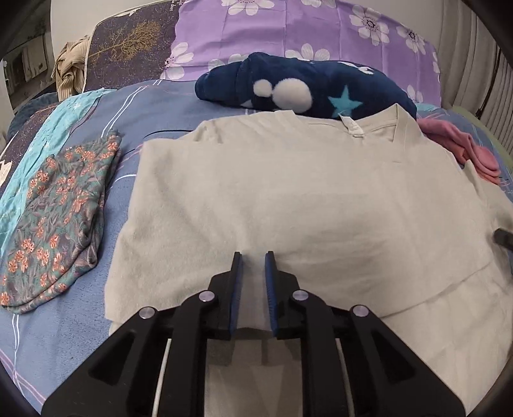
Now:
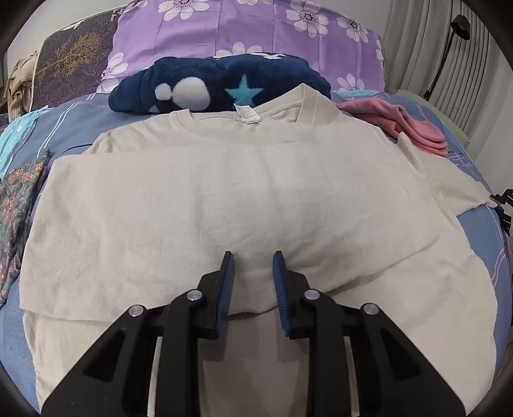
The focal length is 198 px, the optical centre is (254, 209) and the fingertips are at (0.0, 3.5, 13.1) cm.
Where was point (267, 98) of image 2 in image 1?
[366, 113]
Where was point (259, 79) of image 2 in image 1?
[359, 93]
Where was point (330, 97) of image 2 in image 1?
[416, 119]
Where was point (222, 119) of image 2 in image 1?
[330, 127]
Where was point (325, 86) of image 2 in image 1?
[412, 108]
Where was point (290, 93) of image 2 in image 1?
[387, 111]
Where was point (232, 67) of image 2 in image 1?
[334, 76]
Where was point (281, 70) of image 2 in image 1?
[377, 87]
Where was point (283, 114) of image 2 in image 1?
[383, 132]
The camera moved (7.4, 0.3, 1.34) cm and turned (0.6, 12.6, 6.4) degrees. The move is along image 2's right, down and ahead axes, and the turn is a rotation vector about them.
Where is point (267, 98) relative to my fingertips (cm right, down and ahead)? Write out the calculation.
In image 1: (366, 113)
Lens distortion: too large to triangulate
Estimated depth ≈ 25.1 cm
Right of the camera ≈ 1.9 cm
Down from the camera ≈ -15.7 cm
From the fingertips = (right, down, depth) − fingertips = (1.9, -15.7, 25.1) − (0.0, 3.5, 13.1) = (1.9, -19.2, 12.0) cm
Between the fingers? no
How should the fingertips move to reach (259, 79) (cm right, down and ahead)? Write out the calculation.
In image 1: (359, 93)
Lens distortion: too large to triangulate
Estimated depth ≈ 23.6 cm
Right of the camera ≈ 0.8 cm
Down from the camera ≈ -18.2 cm
From the fingertips = (right, down, depth) − fingertips = (0.8, -18.2, 23.6) − (0.0, 3.5, 13.1) = (0.8, -21.7, 10.5) cm
Between the fingers? no
